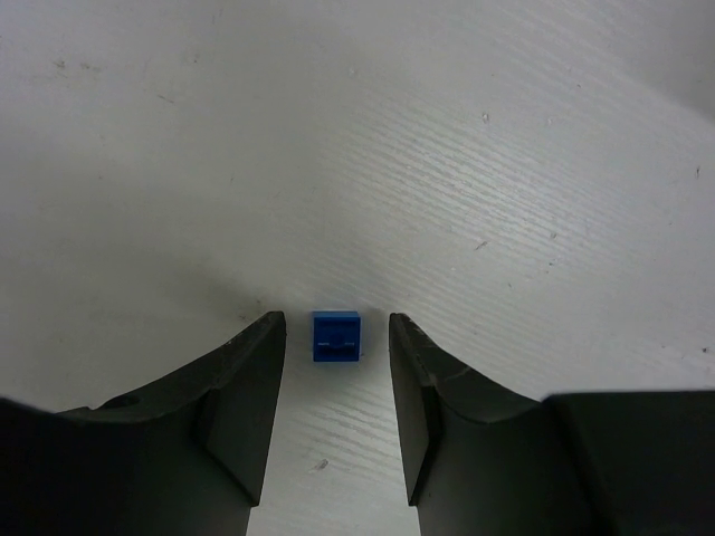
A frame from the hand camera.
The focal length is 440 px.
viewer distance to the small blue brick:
6 inches
